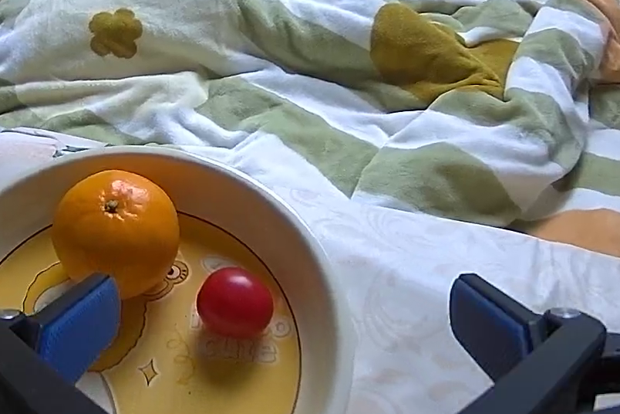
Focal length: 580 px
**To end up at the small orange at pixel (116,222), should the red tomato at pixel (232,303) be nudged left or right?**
left

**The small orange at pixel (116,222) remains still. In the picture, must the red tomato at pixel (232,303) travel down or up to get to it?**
up

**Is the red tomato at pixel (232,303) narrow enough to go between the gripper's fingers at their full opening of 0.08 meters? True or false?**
True

